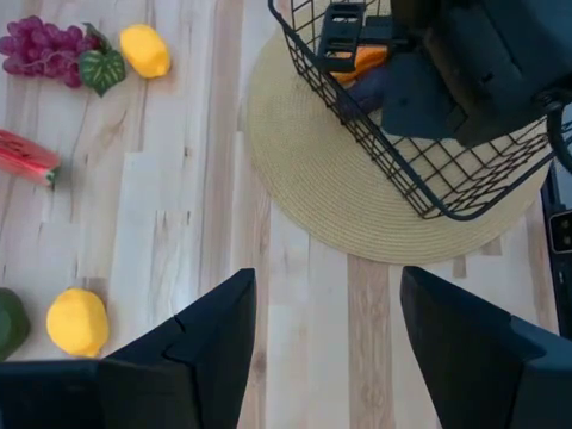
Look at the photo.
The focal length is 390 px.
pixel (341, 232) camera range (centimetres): 44
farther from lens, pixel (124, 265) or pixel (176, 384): pixel (124, 265)
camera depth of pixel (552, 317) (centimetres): 42
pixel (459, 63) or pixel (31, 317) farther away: pixel (31, 317)
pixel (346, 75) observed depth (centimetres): 46
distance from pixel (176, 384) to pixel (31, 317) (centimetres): 46
